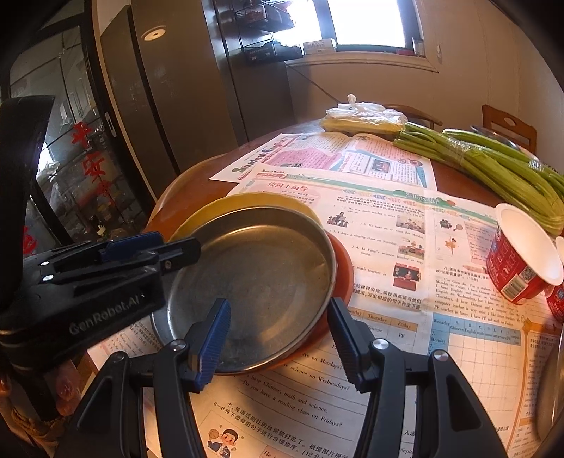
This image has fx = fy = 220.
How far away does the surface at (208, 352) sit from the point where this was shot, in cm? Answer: 7.7
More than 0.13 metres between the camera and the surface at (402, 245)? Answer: Yes.
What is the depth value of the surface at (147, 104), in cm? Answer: 80.3
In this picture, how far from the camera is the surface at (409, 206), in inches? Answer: 9.0
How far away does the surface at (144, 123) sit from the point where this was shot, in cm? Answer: 90.5
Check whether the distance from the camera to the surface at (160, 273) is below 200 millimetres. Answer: Yes.
